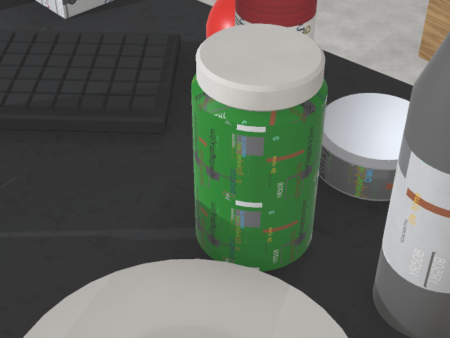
**Question:** Roughly how far is the spot at (x=149, y=102) from the jar at (x=257, y=144) in the actual scene? Tell me briefly.
**Answer:** About 0.19 meters, straight-line.

**Question:** Roughly how far is the can at (x=363, y=144) from the spot at (x=74, y=317) in the actual scene? Tell me briefly.
**Answer:** About 0.21 meters, straight-line.

**Question:** Roughly how far is the spot at (x=226, y=244) from the spot at (x=229, y=28) in the actual scene? Tell me briefly.
**Answer:** About 0.12 meters, straight-line.

**Question:** Roughly how far is the spot at (x=60, y=333) from the spot at (x=273, y=227) in the actual scene? Tell me briefly.
**Answer:** About 0.13 meters, straight-line.

**Question:** Please report how much more distance separates the camera from the can at (x=363, y=144) than from the jar at (x=257, y=144). Tell me briefly.
**Answer:** About 0.11 meters further away.

**Question:** Checking: how far is the spot at (x=273, y=227) from my camera right now? Tell me briefly.
**Answer:** Around 0.41 meters.

**Question:** The spot at (x=60, y=333) or the spot at (x=149, y=102): which one is nearer the camera? Tell me briefly.
**Answer:** Closer: the spot at (x=60, y=333)

